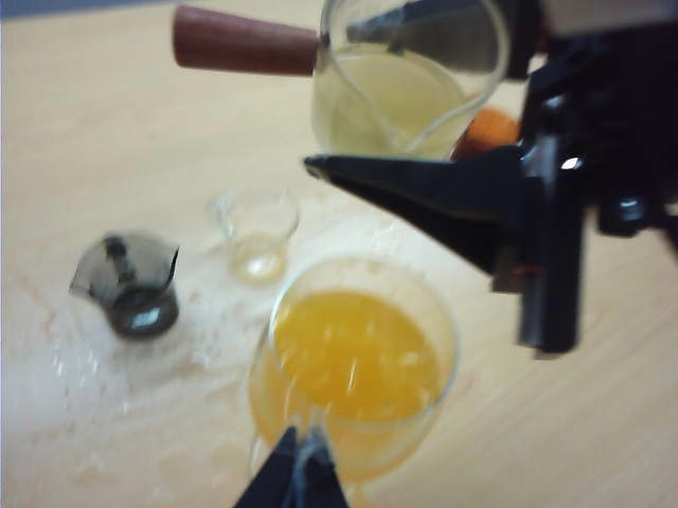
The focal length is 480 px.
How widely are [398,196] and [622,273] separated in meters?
0.39

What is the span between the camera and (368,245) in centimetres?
43.8

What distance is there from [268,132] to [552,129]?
0.39m

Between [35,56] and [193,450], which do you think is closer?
[193,450]

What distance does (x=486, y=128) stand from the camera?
18.88 inches

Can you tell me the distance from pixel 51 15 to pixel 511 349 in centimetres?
62.2

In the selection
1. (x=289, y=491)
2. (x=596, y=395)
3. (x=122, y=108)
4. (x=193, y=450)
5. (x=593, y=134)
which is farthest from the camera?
(x=122, y=108)

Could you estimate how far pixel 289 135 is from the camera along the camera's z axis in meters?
0.51

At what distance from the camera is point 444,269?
0.43 m

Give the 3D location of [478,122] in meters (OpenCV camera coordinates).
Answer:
(0.131, -0.134, 0.484)

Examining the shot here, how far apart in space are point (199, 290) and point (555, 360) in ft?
0.97

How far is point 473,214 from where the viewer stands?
15.4cm

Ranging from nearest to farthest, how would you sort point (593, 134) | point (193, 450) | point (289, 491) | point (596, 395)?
point (289, 491) → point (593, 134) → point (193, 450) → point (596, 395)

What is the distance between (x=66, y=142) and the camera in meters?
0.45

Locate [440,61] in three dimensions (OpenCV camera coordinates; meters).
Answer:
(0.031, -0.065, 0.163)

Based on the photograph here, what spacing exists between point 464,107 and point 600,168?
0.05 metres

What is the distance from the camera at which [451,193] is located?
0.509 feet

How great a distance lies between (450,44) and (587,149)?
0.184 feet

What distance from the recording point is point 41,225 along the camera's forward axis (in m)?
0.39

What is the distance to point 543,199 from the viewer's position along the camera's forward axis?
15.2cm

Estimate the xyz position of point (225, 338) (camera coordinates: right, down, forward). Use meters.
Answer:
(-0.093, 0.063, 0.363)

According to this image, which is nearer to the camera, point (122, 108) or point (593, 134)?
point (593, 134)

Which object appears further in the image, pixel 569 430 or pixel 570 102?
pixel 569 430
